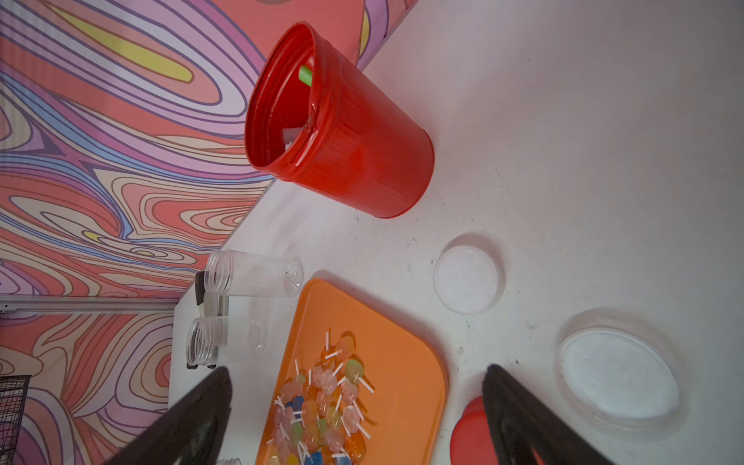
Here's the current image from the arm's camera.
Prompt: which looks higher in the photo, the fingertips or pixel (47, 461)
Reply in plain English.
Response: In the photo, the fingertips appear higher than pixel (47, 461).

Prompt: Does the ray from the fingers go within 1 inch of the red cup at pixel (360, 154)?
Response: no

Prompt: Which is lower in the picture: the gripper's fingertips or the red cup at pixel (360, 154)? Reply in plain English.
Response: In the picture, the gripper's fingertips appear lower than the red cup at pixel (360, 154).

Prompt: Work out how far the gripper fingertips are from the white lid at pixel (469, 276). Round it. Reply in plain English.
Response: Measured from the fingertips, the white lid at pixel (469, 276) is 6 inches away.

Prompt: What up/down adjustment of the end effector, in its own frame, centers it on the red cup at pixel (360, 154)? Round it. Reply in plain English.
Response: The up/down offset of the red cup at pixel (360, 154) from the tool axis, in the gripper frame, is 2 inches up.

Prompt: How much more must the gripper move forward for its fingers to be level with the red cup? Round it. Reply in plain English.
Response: The axial distance from the jaws to the red cup is 6 inches.

